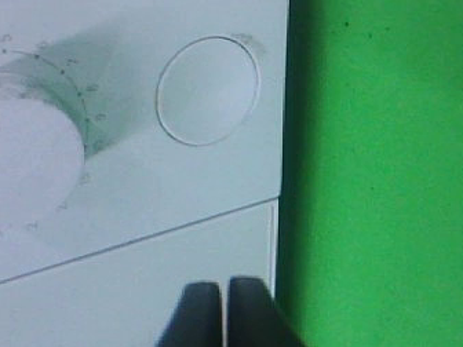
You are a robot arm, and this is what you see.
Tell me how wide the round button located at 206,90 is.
around 3.5 centimetres
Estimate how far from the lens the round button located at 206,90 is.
around 20.5 centimetres
